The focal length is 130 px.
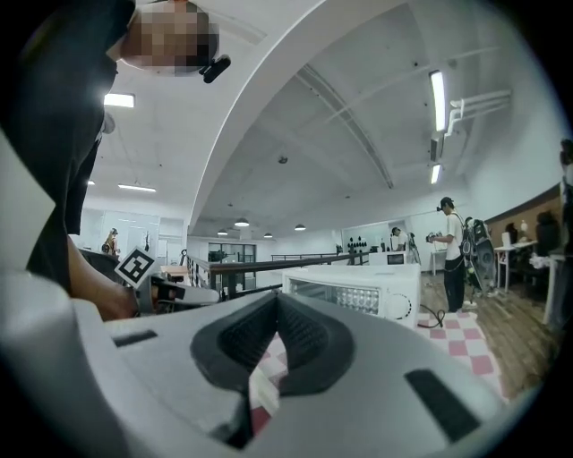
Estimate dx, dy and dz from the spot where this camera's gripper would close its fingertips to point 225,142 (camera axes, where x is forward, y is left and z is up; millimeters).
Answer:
(1052, 537, 904)

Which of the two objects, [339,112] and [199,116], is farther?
[199,116]

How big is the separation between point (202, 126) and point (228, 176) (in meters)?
1.94

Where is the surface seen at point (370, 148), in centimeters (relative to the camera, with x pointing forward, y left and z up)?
(265.3, -219.8, 195.9)

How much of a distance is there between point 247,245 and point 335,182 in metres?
4.94

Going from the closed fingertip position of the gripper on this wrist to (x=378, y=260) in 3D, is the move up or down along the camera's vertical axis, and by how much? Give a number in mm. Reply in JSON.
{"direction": "down", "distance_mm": 494}

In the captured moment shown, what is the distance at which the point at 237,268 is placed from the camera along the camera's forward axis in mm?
1005

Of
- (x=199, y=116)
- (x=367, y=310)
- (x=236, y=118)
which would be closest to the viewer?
(x=367, y=310)

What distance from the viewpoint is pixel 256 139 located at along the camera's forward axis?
2.72 metres

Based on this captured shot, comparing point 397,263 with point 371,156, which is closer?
point 397,263

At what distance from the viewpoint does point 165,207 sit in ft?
14.30

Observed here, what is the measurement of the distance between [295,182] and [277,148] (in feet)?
5.62

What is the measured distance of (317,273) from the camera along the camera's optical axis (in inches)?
15.53

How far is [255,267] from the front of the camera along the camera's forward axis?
3.635 ft

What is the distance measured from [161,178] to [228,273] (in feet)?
16.91

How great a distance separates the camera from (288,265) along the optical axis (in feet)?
4.39

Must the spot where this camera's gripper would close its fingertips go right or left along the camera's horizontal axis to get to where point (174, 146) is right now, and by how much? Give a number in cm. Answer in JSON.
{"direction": "left", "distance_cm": 265.4}

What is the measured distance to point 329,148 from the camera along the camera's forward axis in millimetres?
2934

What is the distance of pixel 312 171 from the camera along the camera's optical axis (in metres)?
3.95

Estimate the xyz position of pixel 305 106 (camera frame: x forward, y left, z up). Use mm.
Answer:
(1896, -457, 2177)

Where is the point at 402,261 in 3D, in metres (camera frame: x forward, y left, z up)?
(1.606, -1.854, -0.508)

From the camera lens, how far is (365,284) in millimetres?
256

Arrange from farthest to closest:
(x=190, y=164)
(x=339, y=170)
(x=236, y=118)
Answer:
(x=339, y=170), (x=190, y=164), (x=236, y=118)

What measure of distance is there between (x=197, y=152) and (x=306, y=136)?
275.0cm

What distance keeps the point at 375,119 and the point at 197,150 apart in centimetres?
409.5

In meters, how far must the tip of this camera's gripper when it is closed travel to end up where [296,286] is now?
0.43
